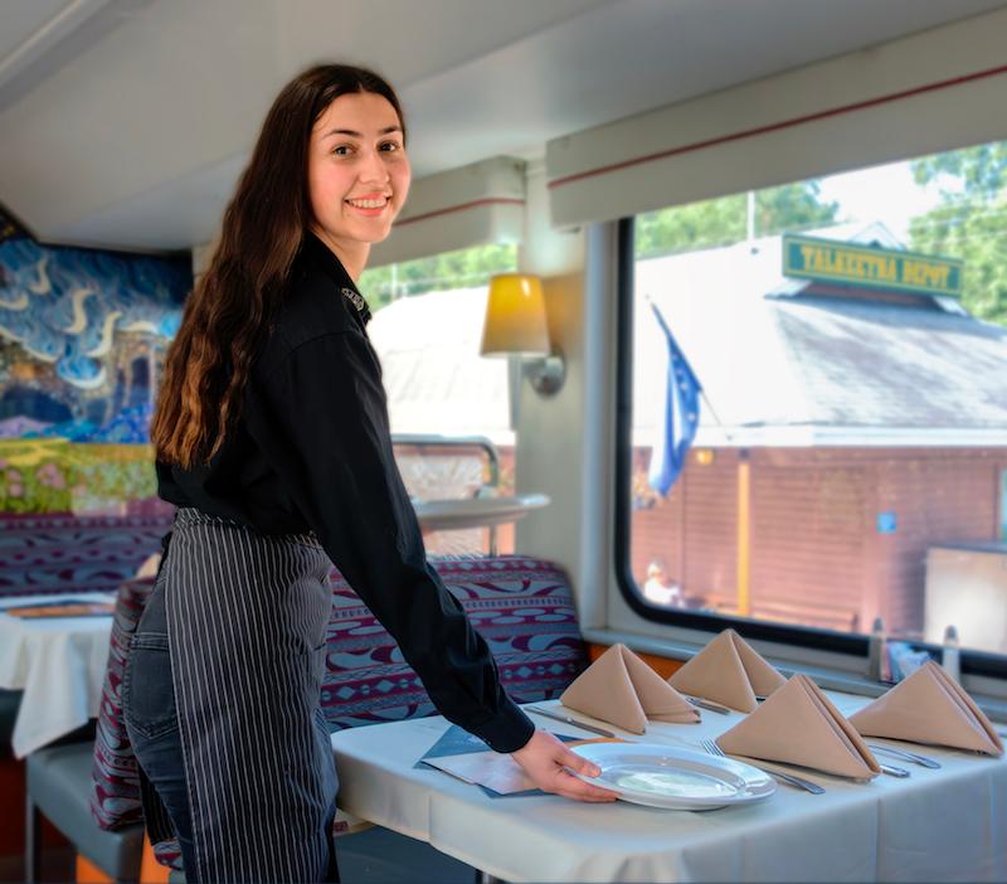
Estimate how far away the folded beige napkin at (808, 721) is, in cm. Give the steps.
Edges: (786, 681), (869, 780)
Physical span across the line of sight ≈ 19.5 cm
Apparent span = sqrt((869 - 786)^2 + (780 - 681)^2) = 129 px
Focal length ≈ 1200 px
Depth = focal length * physical span / apparent span = 1200 * 19.5 / 129 = 181.4 cm
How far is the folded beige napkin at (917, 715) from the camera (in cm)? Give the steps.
Edges: (849, 719), (1002, 743)
Physical span across the line of sight ≈ 25.7 cm
Apparent span = sqrt((1002 - 849)^2 + (743 - 719)^2) = 155 px
Depth = focal length * physical span / apparent span = 1200 * 25.7 / 155 = 199.0 cm
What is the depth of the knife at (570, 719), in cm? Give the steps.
Edges: (525, 705), (615, 737)
Physical span across the line of sight ≈ 16.7 cm
Apparent span = sqrt((615 - 525)^2 + (737 - 705)^2) = 96 px
Depth = focal length * physical span / apparent span = 1200 * 16.7 / 96 = 208.8 cm
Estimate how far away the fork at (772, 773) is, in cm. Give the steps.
Edges: (700, 743), (821, 794)
Physical span across the line of sight ≈ 18.6 cm
Apparent span = sqrt((821 - 700)^2 + (794 - 743)^2) = 131 px
Depth = focal length * physical span / apparent span = 1200 * 18.6 / 131 = 170.4 cm
